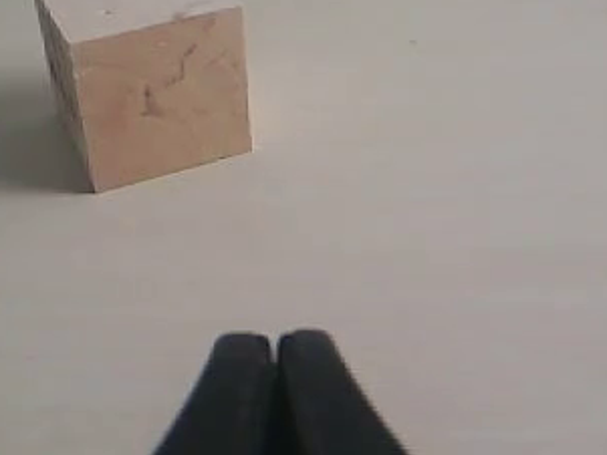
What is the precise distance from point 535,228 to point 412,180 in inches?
2.42

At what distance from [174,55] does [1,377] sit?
0.517 feet

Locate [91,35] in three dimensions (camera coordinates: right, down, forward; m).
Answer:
(-0.092, -0.083, 0.421)

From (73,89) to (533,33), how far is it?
10.99 inches

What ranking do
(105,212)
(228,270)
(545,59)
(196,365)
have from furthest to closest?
1. (545,59)
2. (105,212)
3. (228,270)
4. (196,365)

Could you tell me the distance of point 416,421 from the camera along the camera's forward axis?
0.36 m

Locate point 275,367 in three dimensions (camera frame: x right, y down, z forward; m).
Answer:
(-0.003, 0.015, 0.108)

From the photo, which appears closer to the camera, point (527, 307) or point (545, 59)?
point (527, 307)

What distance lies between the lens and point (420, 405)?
14.34 inches

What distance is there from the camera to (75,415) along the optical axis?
36.3 centimetres

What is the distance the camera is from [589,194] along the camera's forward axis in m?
0.46

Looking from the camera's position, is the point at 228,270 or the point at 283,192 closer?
the point at 228,270

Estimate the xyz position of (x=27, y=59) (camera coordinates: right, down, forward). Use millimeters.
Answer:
(-162, -98, 571)

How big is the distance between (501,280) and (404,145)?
103 mm

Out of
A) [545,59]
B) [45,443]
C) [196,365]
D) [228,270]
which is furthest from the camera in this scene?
[545,59]

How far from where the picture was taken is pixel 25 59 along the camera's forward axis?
57.1cm

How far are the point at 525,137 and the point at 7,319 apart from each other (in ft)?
0.85

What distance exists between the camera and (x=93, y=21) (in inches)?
17.00

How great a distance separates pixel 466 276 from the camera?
1.363 ft

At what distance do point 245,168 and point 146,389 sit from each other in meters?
0.14

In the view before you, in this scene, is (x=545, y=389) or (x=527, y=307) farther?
(x=527, y=307)

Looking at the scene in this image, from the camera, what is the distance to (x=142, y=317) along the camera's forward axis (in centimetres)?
40.1

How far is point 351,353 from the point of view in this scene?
384mm
